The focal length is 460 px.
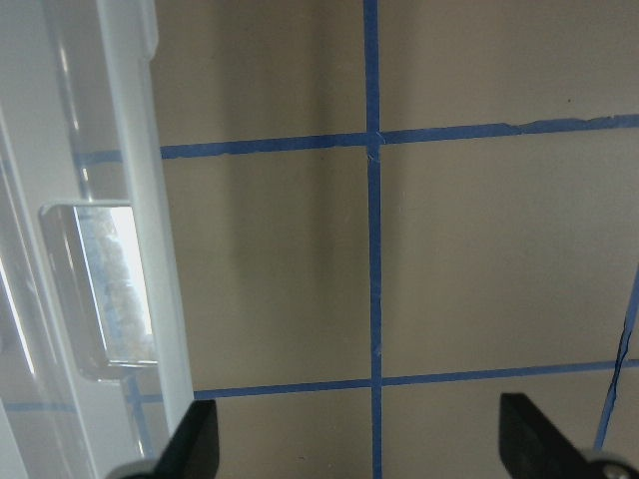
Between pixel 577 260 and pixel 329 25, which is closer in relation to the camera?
pixel 329 25

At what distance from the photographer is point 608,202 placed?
0.39m

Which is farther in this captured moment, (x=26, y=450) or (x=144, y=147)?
(x=26, y=450)

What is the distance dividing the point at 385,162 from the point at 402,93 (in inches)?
2.11

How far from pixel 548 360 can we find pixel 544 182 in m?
0.19

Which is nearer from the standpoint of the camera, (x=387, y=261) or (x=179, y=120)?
(x=179, y=120)

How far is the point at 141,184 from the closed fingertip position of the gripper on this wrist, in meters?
0.11

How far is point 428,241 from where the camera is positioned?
40.0cm

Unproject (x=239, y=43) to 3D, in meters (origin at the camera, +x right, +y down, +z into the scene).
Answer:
(-0.059, -0.140, 0.332)

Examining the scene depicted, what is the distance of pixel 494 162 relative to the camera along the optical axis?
0.37m

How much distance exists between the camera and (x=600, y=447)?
0.51 meters

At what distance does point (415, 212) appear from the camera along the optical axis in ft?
1.27

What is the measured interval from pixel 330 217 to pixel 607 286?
264 mm

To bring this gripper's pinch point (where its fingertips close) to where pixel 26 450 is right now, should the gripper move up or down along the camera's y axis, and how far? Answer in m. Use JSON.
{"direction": "down", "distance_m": 0.057}

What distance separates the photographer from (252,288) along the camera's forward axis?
412 millimetres

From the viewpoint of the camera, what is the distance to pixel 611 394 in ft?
1.56

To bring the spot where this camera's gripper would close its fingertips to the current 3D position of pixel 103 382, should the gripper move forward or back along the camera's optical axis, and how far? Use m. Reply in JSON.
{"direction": "forward", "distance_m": 0.070}

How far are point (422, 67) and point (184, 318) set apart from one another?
0.964ft

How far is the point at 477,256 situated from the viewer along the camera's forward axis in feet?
1.33

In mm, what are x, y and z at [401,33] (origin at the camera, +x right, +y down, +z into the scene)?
(58, -148, 333)

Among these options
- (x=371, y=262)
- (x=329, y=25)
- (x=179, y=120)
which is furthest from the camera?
(x=371, y=262)

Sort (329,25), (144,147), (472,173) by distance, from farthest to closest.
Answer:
(472,173), (329,25), (144,147)

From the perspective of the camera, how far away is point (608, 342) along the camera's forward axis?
449 millimetres

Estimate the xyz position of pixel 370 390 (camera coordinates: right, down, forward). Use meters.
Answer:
(0.049, 0.151, 0.463)

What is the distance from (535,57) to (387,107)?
11.4 cm

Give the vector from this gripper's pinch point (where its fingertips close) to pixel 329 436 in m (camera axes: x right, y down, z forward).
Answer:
(-0.003, 0.149, 0.326)

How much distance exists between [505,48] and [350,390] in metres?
0.33
